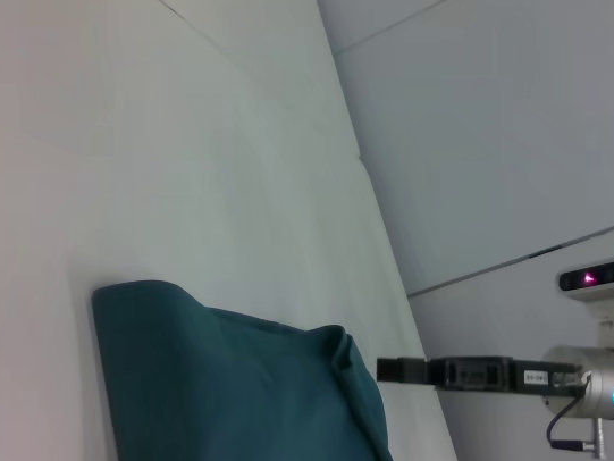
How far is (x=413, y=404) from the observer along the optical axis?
78.2 centimetres

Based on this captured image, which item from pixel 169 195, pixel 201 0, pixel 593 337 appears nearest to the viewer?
pixel 169 195

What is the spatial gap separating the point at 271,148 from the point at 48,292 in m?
0.372

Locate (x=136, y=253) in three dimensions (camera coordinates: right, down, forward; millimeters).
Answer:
(-97, 13, 391)

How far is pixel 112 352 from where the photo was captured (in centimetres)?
33.4

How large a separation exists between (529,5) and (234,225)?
24.59 inches

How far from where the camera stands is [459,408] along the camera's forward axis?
0.907 meters

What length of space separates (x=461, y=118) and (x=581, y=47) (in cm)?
17.1

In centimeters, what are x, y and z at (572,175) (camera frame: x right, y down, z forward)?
(33.4, -6.9, 88.9)

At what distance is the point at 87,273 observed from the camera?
346 millimetres

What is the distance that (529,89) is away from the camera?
0.927m

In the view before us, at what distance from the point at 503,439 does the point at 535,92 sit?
1.474 feet

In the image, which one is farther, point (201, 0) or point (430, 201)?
point (430, 201)

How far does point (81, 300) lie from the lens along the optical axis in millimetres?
334

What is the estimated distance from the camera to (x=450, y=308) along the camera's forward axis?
93.0cm

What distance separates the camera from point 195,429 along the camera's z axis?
32.9 cm

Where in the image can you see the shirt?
(237,409)

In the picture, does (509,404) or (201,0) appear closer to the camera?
(201,0)
